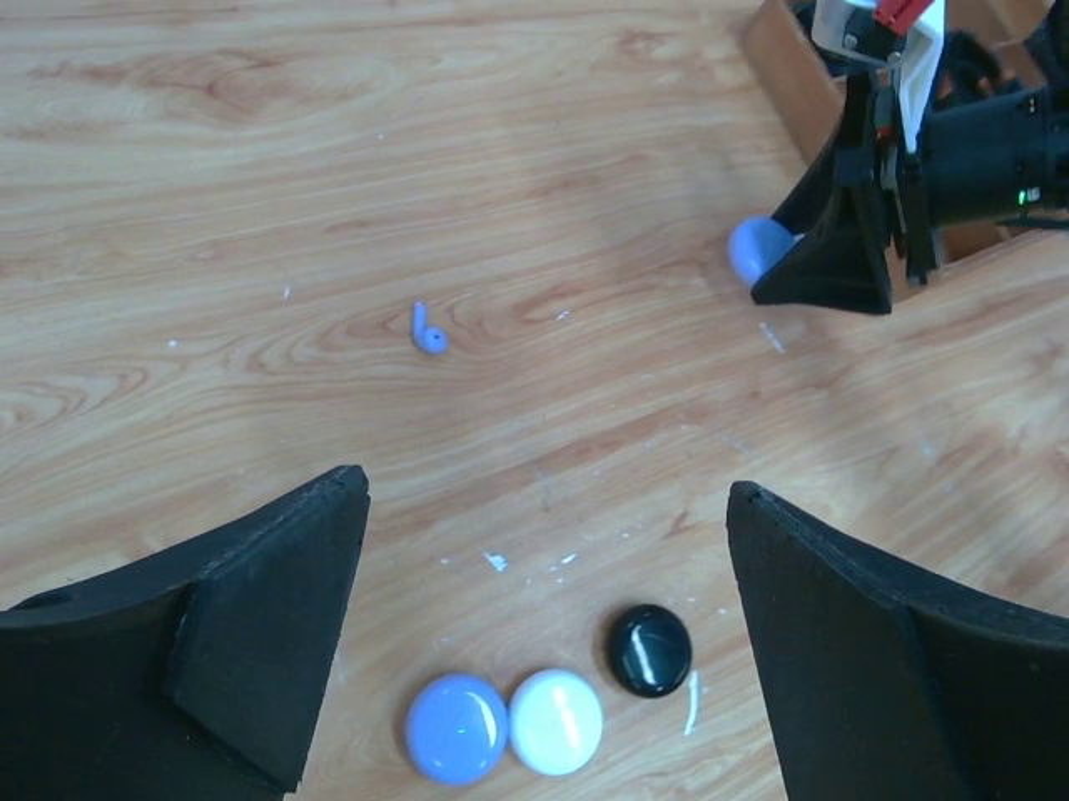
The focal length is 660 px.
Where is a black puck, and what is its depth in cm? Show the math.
Location: (650, 648)
Opposite edges: (649, 604), (649, 696)
Apparent span = 696 - 604 = 92 px
True span: about 4.7 cm
Depth = focal length * true span / apparent span = 660 * 4.7 / 92 = 33.7 cm
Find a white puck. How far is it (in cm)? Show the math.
Location: (555, 723)
Opposite edges: (510, 722), (603, 722)
Apparent span = 603 - 510 = 93 px
True span: about 4.9 cm
Depth = focal length * true span / apparent span = 660 * 4.9 / 93 = 34.8 cm
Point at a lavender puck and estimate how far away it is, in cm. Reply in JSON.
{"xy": [455, 728], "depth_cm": 30.9}
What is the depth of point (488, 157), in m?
0.437
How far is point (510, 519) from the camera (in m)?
0.368
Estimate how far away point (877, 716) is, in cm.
7.9
